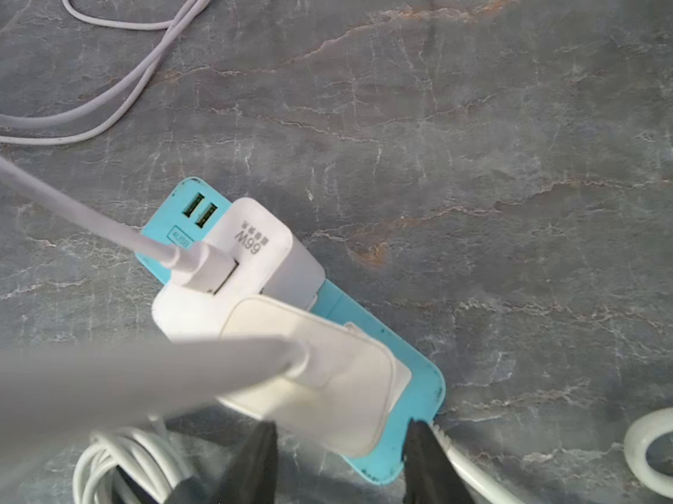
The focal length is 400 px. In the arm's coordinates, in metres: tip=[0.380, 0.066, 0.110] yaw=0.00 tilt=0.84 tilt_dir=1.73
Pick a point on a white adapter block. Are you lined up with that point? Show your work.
White adapter block: at (339, 397)
Spot straight below the gripper: (344, 443)
Error right in the picture ≈ -0.001 m
Error up in the picture ≈ 0.010 m
Picture right, in the arm's axes = (cos(yaw), sin(yaw)) = (cos(0.00), sin(0.00)) = (1.000, 0.000)
Picture up, in the arm's axes = (-sin(yaw), cos(yaw)) = (0.000, 1.000)
Move = error right × picture right + error up × picture up = -0.001 × (1.000, 0.000) + 0.010 × (0.000, 1.000) = (-0.001, 0.010) m
Target = tip + move = (0.380, 0.066) + (-0.001, 0.010) = (0.379, 0.076) m
Distance to move = √((-0.001)² + 0.010²) = 0.010 m
Lined up (within 0.02 m)? 0.010 < 0.02, so yes
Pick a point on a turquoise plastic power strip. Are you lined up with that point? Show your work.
Turquoise plastic power strip: at (193, 208)
Spot straight below the gripper: (344, 443)
Error right in the picture ≈ -0.085 m
Error up in the picture ≈ 0.090 m
Picture right, in the arm's axes = (cos(yaw), sin(yaw)) = (cos(0.00), sin(0.00)) = (1.000, 0.000)
Picture up, in the arm's axes = (-sin(yaw), cos(yaw)) = (0.000, 1.000)
Move = error right × picture right + error up × picture up = -0.085 × (1.000, 0.000) + 0.090 × (0.000, 1.000) = (-0.085, 0.090) m
Target = tip + move = (0.380, 0.066) + (-0.085, 0.090) = (0.295, 0.156) m
Distance to move = √((-0.085)² + 0.090²) = 0.124 m
Lined up (within 0.02 m)? 0.124 ≥ 0.02, so no
